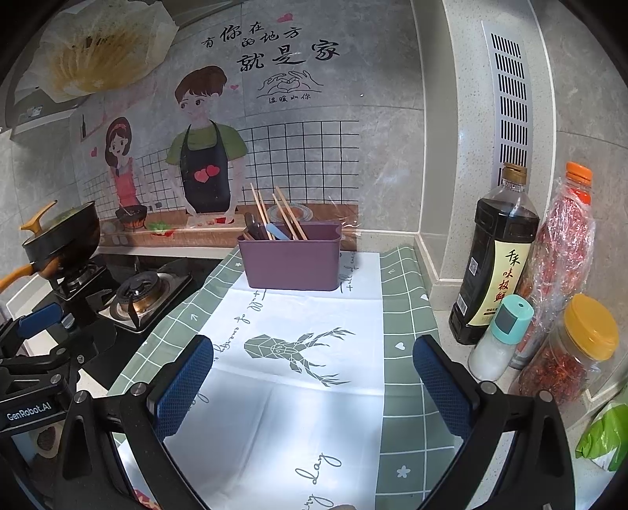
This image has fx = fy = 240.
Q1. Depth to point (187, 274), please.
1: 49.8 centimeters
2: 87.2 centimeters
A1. 1: 49.8 centimeters

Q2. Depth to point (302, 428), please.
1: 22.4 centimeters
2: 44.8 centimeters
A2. 1: 22.4 centimeters

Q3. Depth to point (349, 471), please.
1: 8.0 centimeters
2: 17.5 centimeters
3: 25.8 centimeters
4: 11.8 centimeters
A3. 2: 17.5 centimeters

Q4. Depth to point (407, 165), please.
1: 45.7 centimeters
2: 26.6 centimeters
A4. 1: 45.7 centimeters

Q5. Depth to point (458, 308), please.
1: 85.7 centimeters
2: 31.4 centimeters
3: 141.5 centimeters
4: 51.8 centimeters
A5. 2: 31.4 centimeters

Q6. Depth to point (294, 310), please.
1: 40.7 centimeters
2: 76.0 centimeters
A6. 1: 40.7 centimeters

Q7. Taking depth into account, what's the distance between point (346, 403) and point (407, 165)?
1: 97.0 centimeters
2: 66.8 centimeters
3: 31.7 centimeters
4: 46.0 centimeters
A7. 4: 46.0 centimeters

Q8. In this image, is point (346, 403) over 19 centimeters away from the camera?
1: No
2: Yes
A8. 2: Yes

